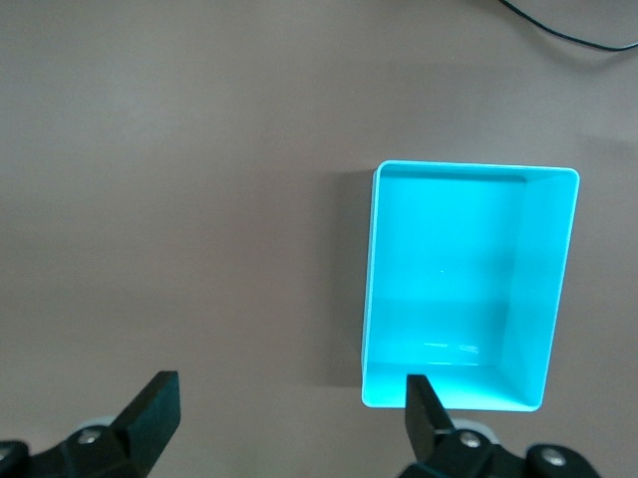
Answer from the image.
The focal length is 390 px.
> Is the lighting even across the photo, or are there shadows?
There are shadows, including a soft dark one along the left side of the bin.
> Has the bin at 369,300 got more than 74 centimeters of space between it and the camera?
no
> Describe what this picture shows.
An empty bright blue rectangular bin sits on a plain greyish surface, with two black gripper fingers at the bottom edge and a dark cable in the top right corner.
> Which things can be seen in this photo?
A blue bin, two black gripper fingers, a dark cable and a plain greyish surface.
